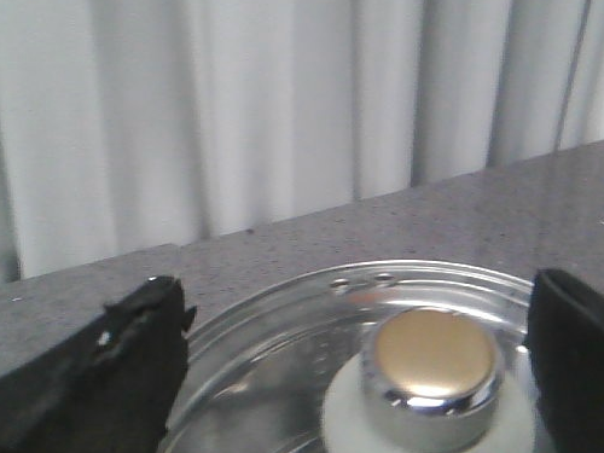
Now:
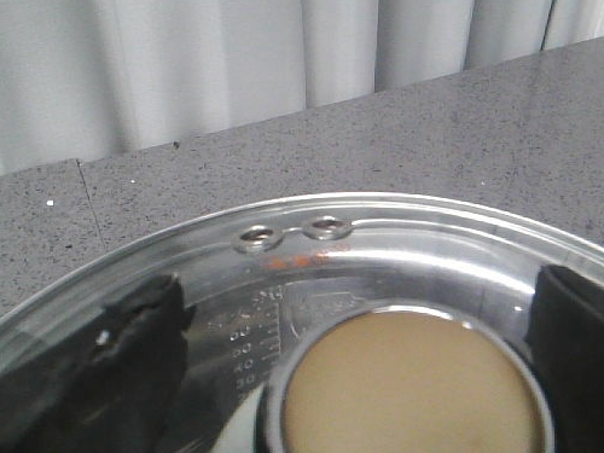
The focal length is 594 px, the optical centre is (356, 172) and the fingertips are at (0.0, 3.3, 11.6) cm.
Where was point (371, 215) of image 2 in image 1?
[410, 277]
